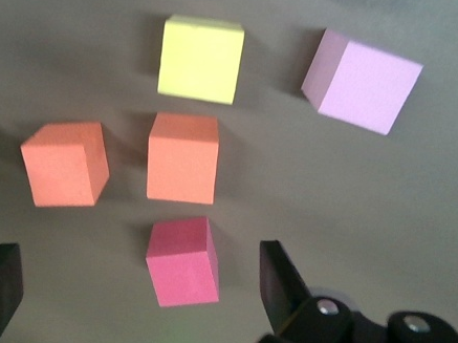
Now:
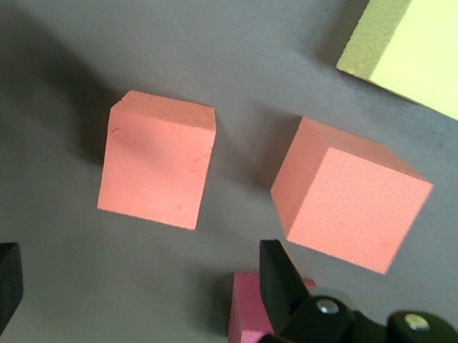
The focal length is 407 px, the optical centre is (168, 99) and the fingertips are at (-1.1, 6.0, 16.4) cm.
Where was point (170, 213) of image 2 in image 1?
[76, 198]
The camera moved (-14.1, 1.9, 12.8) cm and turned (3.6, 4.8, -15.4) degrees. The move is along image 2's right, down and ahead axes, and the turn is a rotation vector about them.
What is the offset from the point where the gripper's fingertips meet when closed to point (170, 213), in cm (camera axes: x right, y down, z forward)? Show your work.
Match in image 1: (76, 198)
Lens distortion: small
Without the rotation = (76, 198) rotated by (-3.6, -4.8, 15.4) degrees = (10, 194)
Shift in x = 10 − 170 = -160 px
Pixels from centre = 10 − 168 = -158 px
Depth = (focal length × move right − pixels from centre × move ahead) / shift = (407 × (-14.1) − (-158) × 12.8) / (-160) = (-5738.7 − (-2022.4)) / (-160) = -3716.3 / (-160) = 23.2 cm
Right of the camera = (x − centre x) × depth / focal length = (170 − 168) × 23.2 / 407 = 0.1 cm
Down from the camera = (y − centre y) × depth / focal length = (213 − 99) × 23.2 / 407 = 6.5 cm
Offset = (right, down, depth) − fingertips = (0.1, 6.5, 23.2) − (-1.1, 6.0, 16.4) = (1.2, 0.5, 6.8) cm
Would the fingertips close on that exact spot? no
